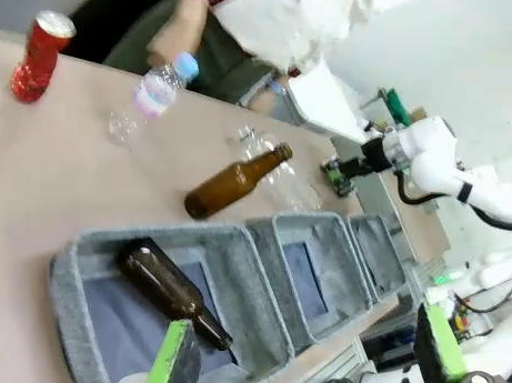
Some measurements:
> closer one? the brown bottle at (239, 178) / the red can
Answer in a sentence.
It looks like the red can is nearer.
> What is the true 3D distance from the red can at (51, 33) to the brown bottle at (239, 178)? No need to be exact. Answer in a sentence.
The distance is about 32 cm.
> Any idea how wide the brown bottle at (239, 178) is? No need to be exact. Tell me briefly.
Close to 5 cm.
